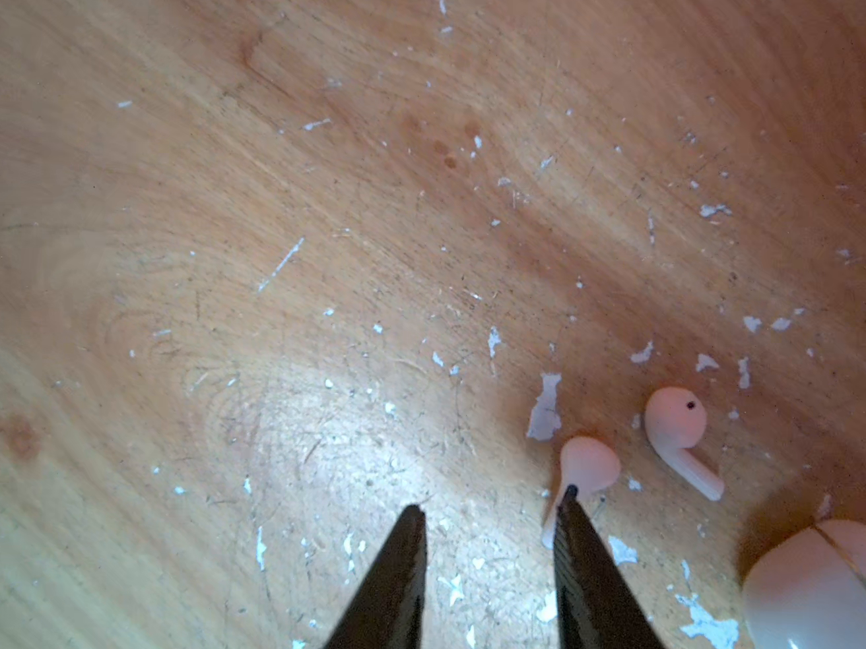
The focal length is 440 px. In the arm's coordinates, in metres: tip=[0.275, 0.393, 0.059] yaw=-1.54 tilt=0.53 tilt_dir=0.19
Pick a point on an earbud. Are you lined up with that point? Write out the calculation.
Earbud: pixel (676, 412)
Going straight down, the gripper lands at: (508, 462)
Error right in the picture ≈ 0.048 m
Error up in the picture ≈ 0.018 m
Picture right, in the arm's axes = (cos(yaw), sin(yaw)) = (cos(-1.54), sin(-1.54)) = (0.031, -1.000)
Picture up, in the arm's axes = (-sin(yaw), cos(yaw)) = (1.000, 0.031)
Move = error right · picture right + error up · picture up = 0.048 · (0.031, -1.000) + 0.018 · (1.000, 0.031) = (0.019, -0.047) m
Goal = tip + move = (0.275, 0.393) + (0.019, -0.047) = (0.294, 0.346) m
Distance to move = √(0.019² + (-0.047)²) = 0.051 m
Lined up (within 0.02 m)? 0.051 ≥ 0.02, so no
